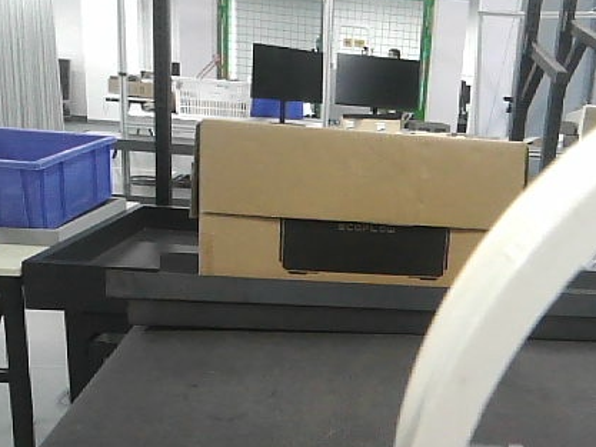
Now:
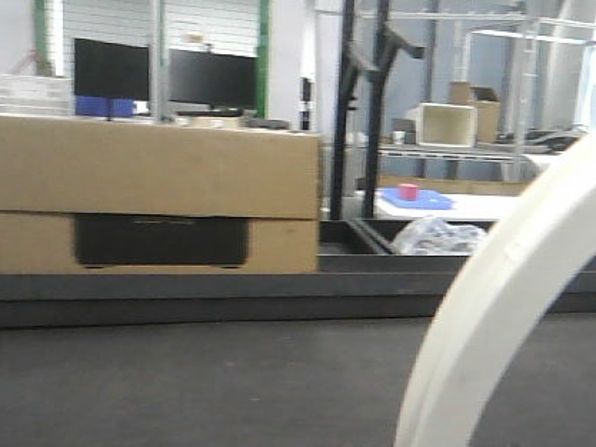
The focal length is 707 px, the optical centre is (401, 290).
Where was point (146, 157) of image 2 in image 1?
[354, 164]
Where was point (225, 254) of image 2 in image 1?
[424, 265]
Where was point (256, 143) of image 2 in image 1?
[461, 150]
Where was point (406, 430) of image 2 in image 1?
on the gripper
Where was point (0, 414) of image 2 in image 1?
[220, 420]
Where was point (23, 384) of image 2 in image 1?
[237, 389]
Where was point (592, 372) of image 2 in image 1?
out of view
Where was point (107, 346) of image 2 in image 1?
[309, 353]
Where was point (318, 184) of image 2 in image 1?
hidden
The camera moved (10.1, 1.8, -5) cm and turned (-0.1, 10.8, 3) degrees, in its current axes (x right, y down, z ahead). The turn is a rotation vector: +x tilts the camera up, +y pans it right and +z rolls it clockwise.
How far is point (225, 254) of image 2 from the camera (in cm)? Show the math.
Same point in image 1: (424, 265)
Lens distortion: small
Without the rotation = (424, 265) rotated by (0.1, -10.8, -3) degrees = (288, 266)
Parallax in x = 288 − 225 = 63 px
Pixels from centre = 288 − 401 = -113 px
Depth = (focal length × move right − pixels from centre × move ahead) / parallax = (707 × 10.1 − (-113) × (-5)) / 63 = (7140.7 − 565) / 63 = 6575.7 / 63 = 104.4 cm
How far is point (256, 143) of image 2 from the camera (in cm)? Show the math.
Same point in image 1: (461, 150)
Lens distortion: small
Without the rotation = (461, 150) rotated by (0.1, -10.8, -3) degrees = (320, 149)
Parallax in x = 320 − 256 = 64 px
Pixels from centre = 320 − 401 = -81 px
Depth = (focal length × move right − pixels from centre × move ahead) / parallax = (707 × 10.1 − (-81) × (-5)) / 64 = (7140.7 − 405) / 64 = 6735.7 / 64 = 105.2 cm
